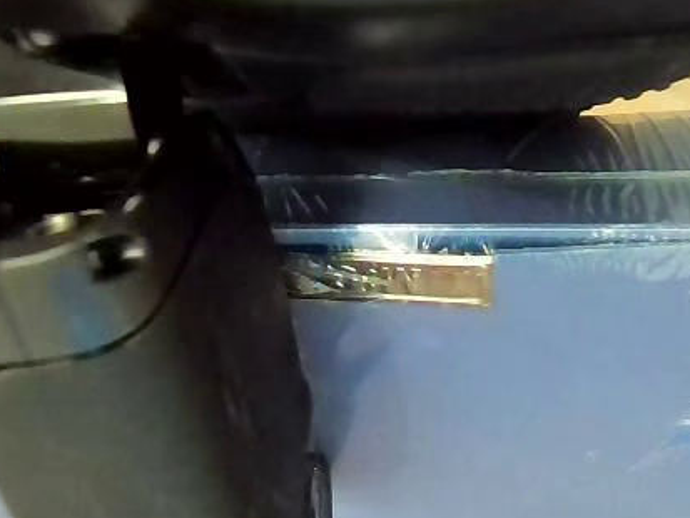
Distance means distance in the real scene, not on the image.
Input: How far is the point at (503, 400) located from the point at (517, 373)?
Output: 0.7 centimeters
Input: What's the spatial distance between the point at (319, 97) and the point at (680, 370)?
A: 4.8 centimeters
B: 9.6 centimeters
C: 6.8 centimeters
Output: C: 6.8 centimeters
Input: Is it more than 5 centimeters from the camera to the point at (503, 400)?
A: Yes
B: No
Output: A: Yes
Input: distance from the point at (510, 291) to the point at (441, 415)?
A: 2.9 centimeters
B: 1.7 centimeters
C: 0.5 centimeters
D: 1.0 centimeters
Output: A: 2.9 centimeters
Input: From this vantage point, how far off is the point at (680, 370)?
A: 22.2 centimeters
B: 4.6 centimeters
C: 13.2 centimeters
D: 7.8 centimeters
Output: D: 7.8 centimeters
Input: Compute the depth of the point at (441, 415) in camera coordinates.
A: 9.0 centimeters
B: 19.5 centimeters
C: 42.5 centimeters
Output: A: 9.0 centimeters
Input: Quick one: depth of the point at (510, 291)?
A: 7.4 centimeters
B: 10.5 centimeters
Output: A: 7.4 centimeters
